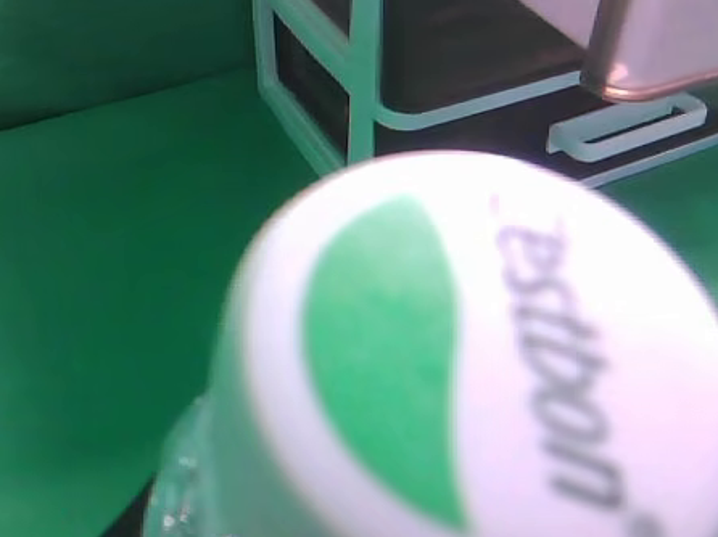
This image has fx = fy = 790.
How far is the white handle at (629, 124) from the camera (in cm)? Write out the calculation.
Real size ≈ 11.1 cm
Opposite edges: (547, 151), (703, 102)
Size in the image = sqrt((703 - 547)^2 + (151 - 102)^2) = 164 px
Depth = focal length * real size / size in the image = 790 * 11.1 / 164 = 53.5 cm
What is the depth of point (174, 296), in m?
0.493
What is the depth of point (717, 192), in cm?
54.6
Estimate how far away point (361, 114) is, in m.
0.456
